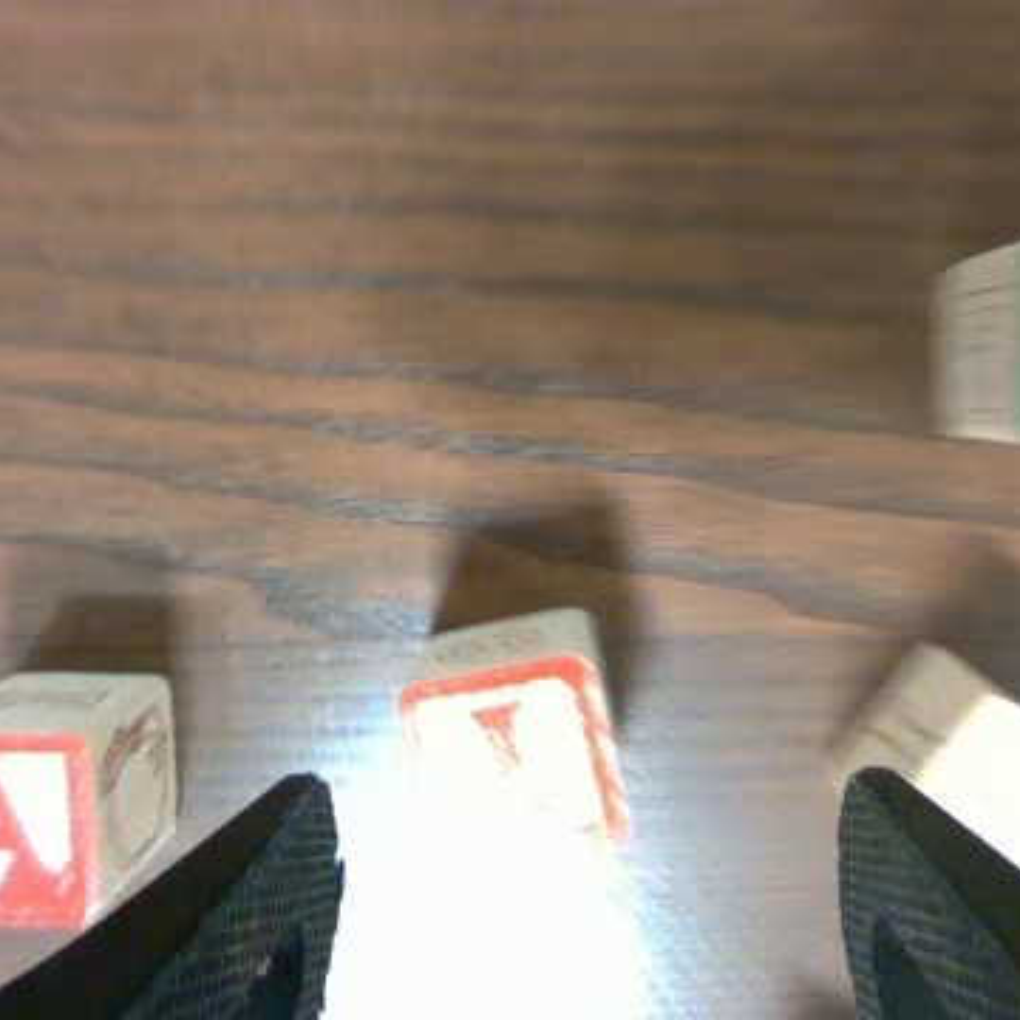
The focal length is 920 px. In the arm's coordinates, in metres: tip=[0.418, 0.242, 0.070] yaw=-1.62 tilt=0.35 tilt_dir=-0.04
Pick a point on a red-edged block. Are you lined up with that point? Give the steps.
Red-edged block: pixel (505, 706)
Where the gripper would land: (575, 719)
Gap right in the image ≈ -0.010 m
Gap up in the image ≈ 0.002 m
Image right, in the arm's axes = (cos(yaw), sin(yaw)) = (cos(-1.62), sin(-1.62)) = (-0.049, -0.999)
Image up, in the arm's axes = (-sin(yaw), cos(yaw)) = (0.999, -0.049)
Move = gap right * image right + gap up * image up = -0.010 * (-0.049, -0.999) + 0.002 * (0.999, -0.049) = (0.002, 0.010) m
New position = tip + move = (0.418, 0.242) + (0.002, 0.010) = (0.420, 0.252) m
Distance to move = sqrt(0.002^2 + 0.010^2) = 0.010 m
Lined up (within 0.02 m)? 0.010 < 0.02, so yes
